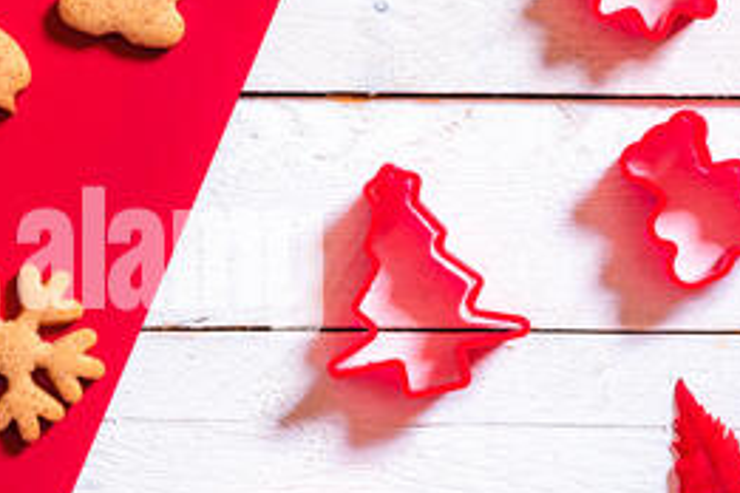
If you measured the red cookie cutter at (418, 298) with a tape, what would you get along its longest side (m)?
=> 0.077
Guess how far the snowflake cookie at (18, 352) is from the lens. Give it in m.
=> 0.624
